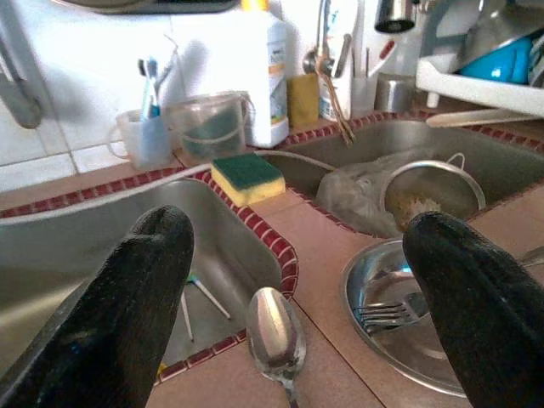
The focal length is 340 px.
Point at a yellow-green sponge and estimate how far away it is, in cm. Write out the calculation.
Position in the image: (248, 178)
Edge pixels: (219, 185), (280, 172)
Apparent size = sqrt((280 - 219)^2 + (185 - 172)^2) = 62 px
Physical size ≈ 8.2 cm
Depth = focal length * physical size / apparent size = 340 * 8.2 / 62 = 45.0 cm
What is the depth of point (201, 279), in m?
0.515
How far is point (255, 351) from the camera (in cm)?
23.8
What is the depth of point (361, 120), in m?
0.682
